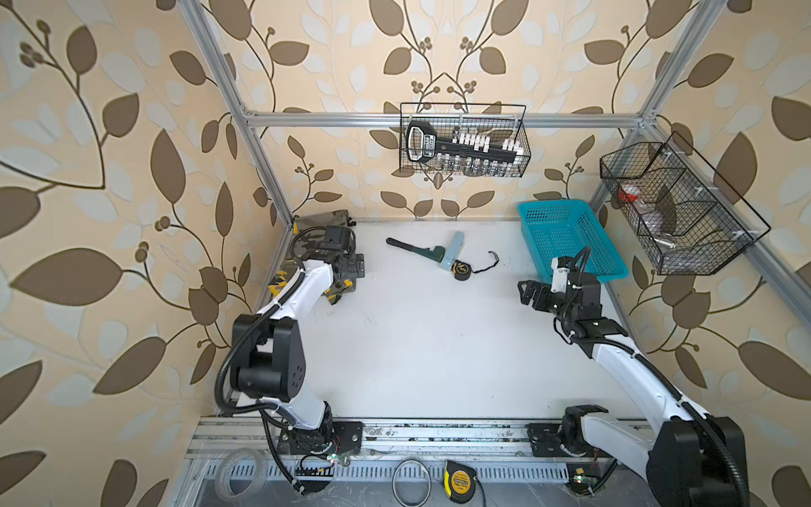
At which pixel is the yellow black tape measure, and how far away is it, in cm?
(458, 481), 67.7 cm
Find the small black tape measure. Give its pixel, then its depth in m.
(461, 271), 1.039 m
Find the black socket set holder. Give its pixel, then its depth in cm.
(423, 144), 86.6 cm
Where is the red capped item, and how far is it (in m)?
(630, 193), 0.821 m
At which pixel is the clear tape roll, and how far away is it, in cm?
(240, 475), 71.4 cm
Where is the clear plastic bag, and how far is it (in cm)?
(652, 222), 81.5 cm
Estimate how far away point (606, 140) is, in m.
1.007
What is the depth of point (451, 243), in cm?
110.6
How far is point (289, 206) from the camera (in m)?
1.244
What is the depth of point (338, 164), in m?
1.068
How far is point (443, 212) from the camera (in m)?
1.246
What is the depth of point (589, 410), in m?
0.664
